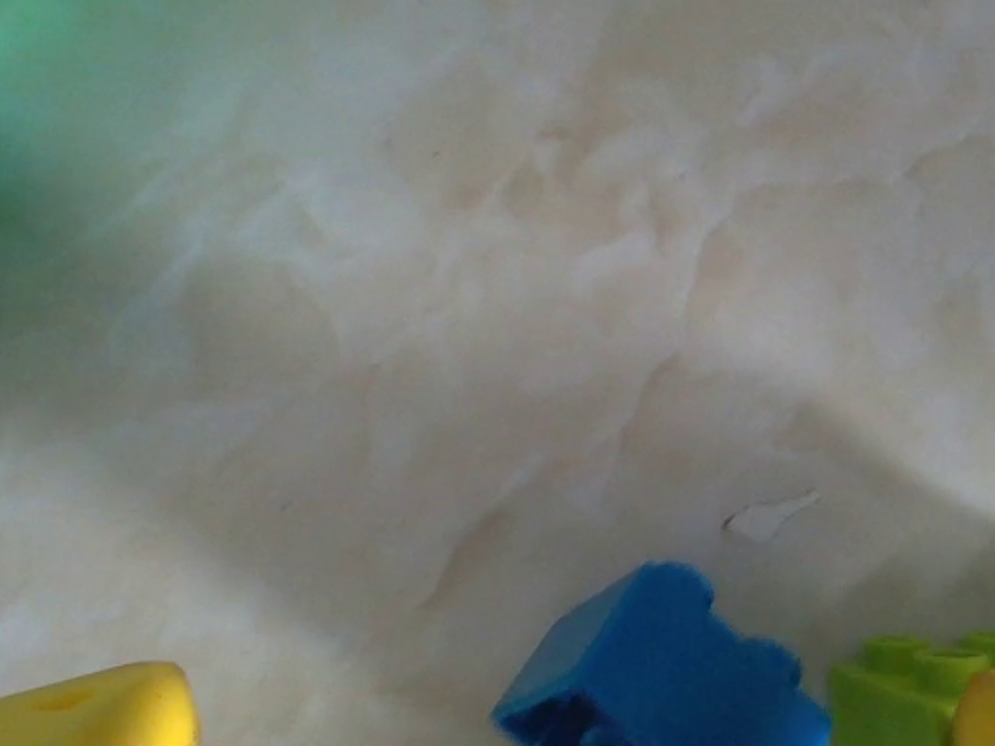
Q: Once the picture is given a quarter turn to the right, is the lime brick near x=916, y=708 positioned higher or lower than the blue brick near x=661, y=715?
A: Lower
Q: Suppose a half-photo thumbnail must include the lime brick near x=916, y=708. Which half, left or right, should it show?
A: Right
